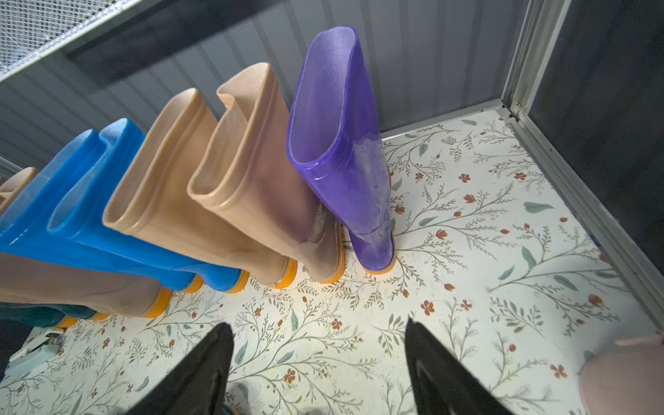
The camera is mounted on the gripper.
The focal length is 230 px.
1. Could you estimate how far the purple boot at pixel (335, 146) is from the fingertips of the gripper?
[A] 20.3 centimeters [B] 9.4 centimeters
B
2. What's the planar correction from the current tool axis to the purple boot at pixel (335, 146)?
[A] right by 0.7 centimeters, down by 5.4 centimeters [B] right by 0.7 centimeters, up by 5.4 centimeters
B
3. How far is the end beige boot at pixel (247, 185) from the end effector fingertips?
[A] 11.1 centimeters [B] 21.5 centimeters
A
